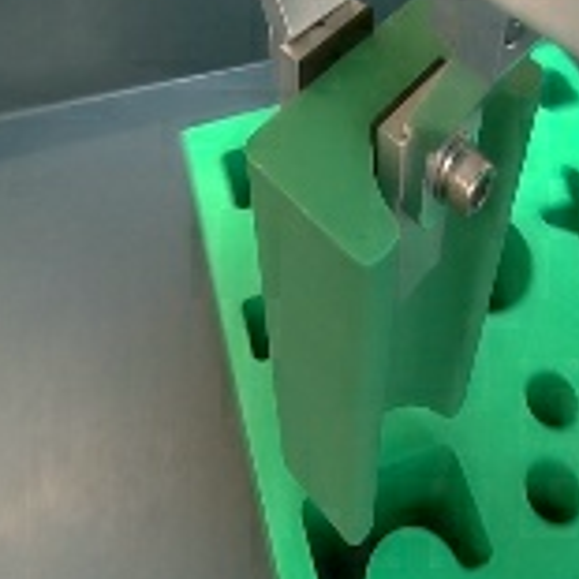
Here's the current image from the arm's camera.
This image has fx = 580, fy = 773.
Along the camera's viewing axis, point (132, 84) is 424 mm out.
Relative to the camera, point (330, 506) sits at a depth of 169 mm.
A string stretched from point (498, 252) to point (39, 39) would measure 343 mm.
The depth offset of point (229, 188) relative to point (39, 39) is -95 mm.
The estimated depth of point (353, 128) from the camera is 118 mm.
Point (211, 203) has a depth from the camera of 291 mm.
